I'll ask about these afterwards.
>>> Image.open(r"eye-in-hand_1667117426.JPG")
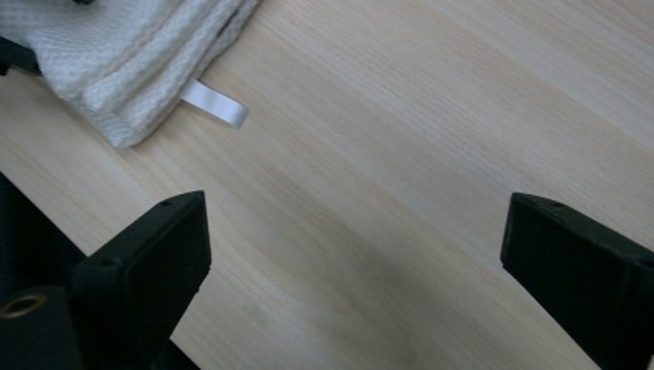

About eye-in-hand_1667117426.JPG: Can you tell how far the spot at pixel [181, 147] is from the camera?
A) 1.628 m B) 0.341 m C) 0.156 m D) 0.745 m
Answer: C)
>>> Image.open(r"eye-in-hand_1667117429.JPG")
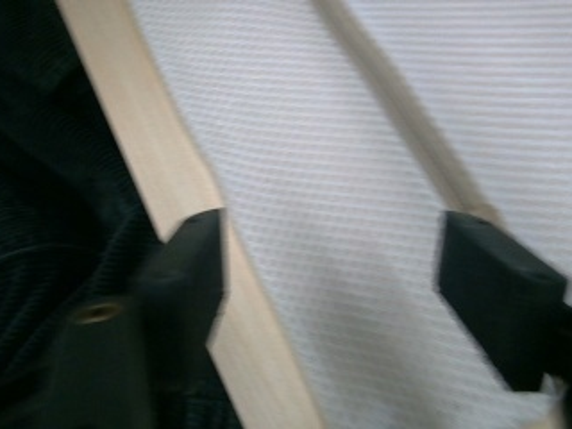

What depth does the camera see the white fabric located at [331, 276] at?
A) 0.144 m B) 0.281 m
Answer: A)
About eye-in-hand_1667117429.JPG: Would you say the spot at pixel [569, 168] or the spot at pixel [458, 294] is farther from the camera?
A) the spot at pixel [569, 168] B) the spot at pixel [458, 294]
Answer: A)
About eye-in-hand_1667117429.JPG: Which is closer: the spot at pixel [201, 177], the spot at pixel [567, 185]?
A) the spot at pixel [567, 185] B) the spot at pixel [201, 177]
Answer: A)
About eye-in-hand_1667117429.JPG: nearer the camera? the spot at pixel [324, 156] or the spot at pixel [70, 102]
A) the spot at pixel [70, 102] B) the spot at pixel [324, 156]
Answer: B)
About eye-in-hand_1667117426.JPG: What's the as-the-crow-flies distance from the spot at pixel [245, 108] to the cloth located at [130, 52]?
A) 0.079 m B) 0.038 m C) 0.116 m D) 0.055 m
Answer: D)
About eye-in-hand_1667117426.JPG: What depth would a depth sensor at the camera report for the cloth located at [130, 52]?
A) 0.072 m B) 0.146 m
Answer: B)
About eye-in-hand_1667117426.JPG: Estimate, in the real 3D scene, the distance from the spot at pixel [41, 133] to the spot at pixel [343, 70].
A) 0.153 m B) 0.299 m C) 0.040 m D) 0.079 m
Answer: A)
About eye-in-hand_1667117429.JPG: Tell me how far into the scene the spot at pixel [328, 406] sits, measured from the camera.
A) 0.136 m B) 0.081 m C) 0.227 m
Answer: A)
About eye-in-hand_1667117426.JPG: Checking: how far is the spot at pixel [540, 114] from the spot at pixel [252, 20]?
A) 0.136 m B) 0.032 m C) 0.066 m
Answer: A)
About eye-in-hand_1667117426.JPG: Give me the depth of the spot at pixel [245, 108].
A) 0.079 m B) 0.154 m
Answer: B)
